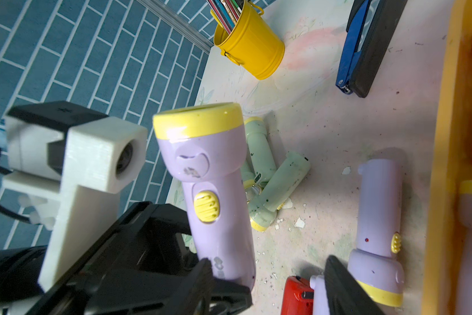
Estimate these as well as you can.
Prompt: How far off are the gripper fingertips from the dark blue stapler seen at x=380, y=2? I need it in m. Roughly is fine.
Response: 0.31

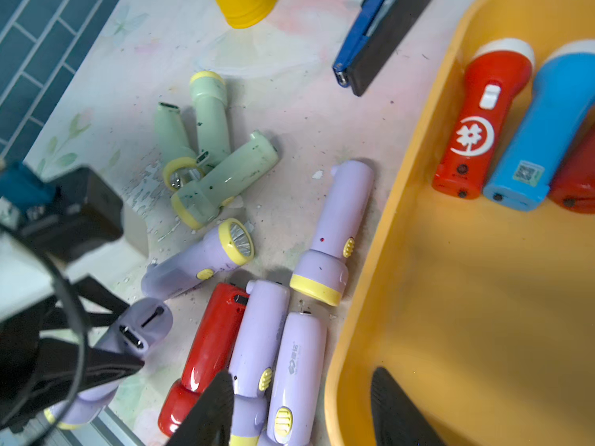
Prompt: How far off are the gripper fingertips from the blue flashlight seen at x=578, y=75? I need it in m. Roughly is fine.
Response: 0.28

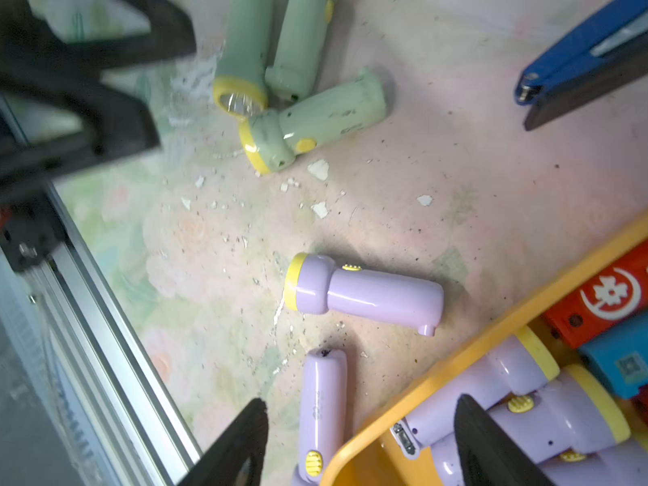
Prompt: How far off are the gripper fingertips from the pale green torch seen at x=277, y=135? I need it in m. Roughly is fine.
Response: 0.20

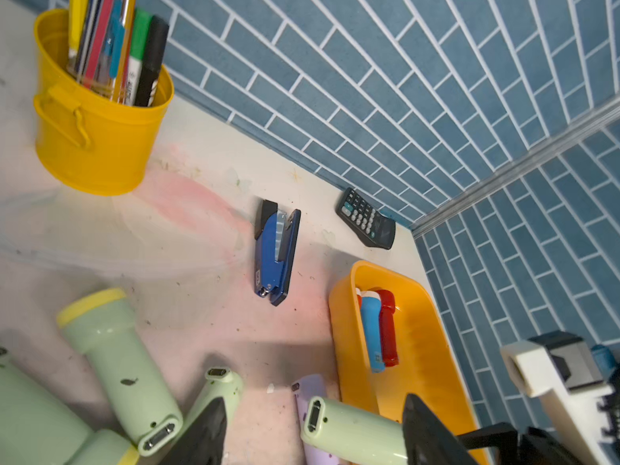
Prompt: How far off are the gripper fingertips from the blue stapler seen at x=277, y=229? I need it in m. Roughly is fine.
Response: 0.30

